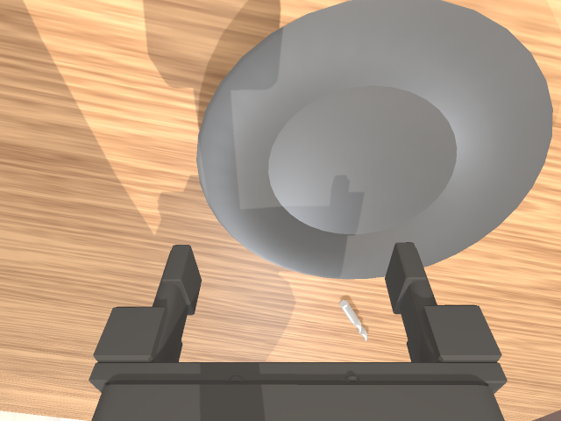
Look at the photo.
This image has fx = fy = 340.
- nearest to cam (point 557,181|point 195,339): point 557,181
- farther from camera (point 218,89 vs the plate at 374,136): the plate at 374,136
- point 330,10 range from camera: 17.0 cm
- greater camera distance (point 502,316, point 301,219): point 502,316
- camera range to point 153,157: 26.3 cm
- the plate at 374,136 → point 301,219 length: 9.7 cm
